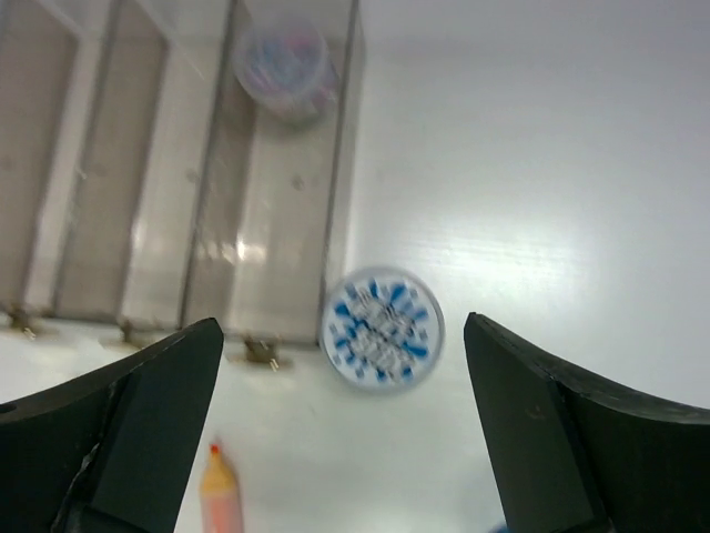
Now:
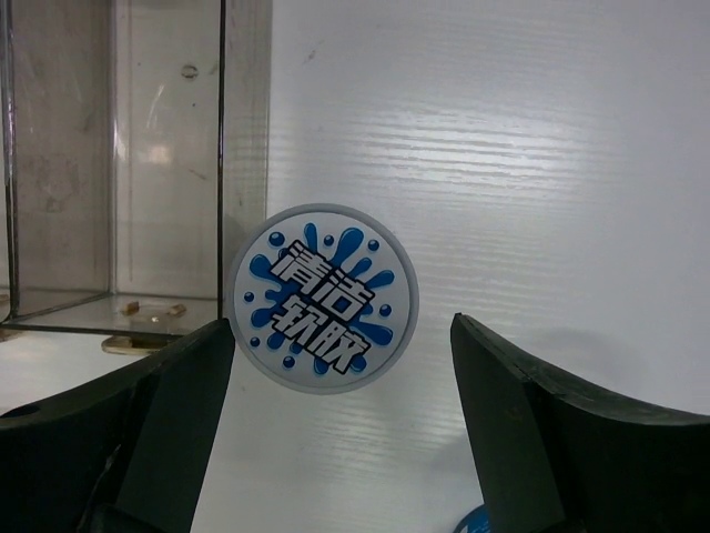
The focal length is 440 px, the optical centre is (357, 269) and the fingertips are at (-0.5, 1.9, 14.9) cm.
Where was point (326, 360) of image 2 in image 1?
[384, 372]
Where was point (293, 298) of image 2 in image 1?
[362, 329]
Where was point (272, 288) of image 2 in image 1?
[348, 322]
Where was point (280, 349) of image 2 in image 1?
[353, 364]
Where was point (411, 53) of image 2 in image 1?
[449, 181]
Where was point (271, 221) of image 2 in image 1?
[348, 278]
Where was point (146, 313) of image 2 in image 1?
[258, 341]
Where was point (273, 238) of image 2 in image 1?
[349, 289]
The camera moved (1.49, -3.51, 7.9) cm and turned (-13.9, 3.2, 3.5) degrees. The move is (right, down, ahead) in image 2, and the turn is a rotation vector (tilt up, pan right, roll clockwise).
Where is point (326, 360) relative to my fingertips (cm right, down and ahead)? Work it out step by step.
Same point in image 1: (384, 372)
Lens distortion: small
Corrected for the turn = (384, 372) rotated by (13.9, -3.2, -3.5) degrees = (362, 262)
Disparity in y = 262 - 360 = -98 px
Pixels from centre = 262 - 269 = -7 px
Depth = (focal length × move down - pixels from centre × move ahead) / disparity = (440 × (-3.51) - (-7) × 7.9) / (-98) = (-1544.4 - (-55.3)) / (-98) = -1489.1 / (-98) = 15.2 cm
Right of the camera = (x - centre x) × depth / focal length = (326 - 357) × 15.2 / 440 = -1.1 cm
Down from the camera = (y - centre y) × depth / focal length = (360 - 269) × 15.2 / 440 = 3.1 cm
From the fingertips = (right, down, depth) - fingertips = (-1.1, 3.1, 15.2) - (-0.5, 1.9, 14.9) = (-0.6, 1.2, 0.3) cm
Between the fingers? yes
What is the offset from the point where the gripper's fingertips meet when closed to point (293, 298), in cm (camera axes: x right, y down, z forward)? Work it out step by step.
Same point in image 1: (362, 329)
Lens distortion: small
Corrected for the turn = (362, 329) rotated by (13.9, -3.2, -3.5) degrees = (338, 222)
Disparity in y = 222 - 298 = -76 px
Pixels from centre = 222 - 269 = -47 px
Depth = (focal length × move down - pixels from centre × move ahead) / disparity = (440 × (-3.51) - (-47) × 7.9) / (-76) = (-1544.4 - (-371.3)) / (-76) = -1173.1 / (-76) = 15.4 cm
Right of the camera = (x - centre x) × depth / focal length = (293 - 357) × 15.4 / 440 = -2.2 cm
Down from the camera = (y - centre y) × depth / focal length = (298 - 269) × 15.4 / 440 = 1.0 cm
From the fingertips = (right, down, depth) - fingertips = (-2.2, 1.0, 15.4) - (-0.5, 1.9, 14.9) = (-1.7, -0.9, 0.5) cm
Between the fingers? maybe
